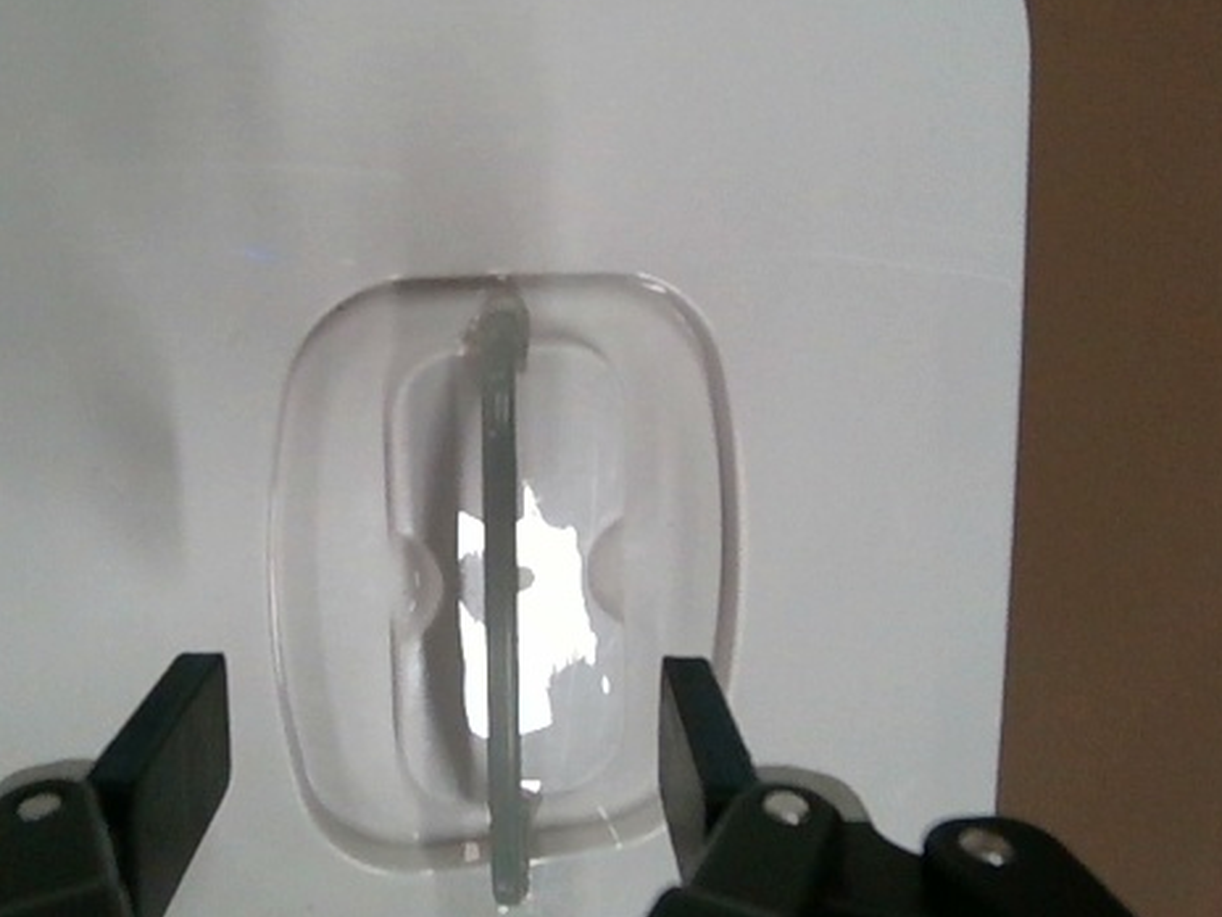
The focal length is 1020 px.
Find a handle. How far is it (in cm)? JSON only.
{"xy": [499, 499], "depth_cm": 20.6}
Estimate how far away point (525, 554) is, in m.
0.209
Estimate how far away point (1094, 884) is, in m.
0.099
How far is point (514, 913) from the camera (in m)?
0.219
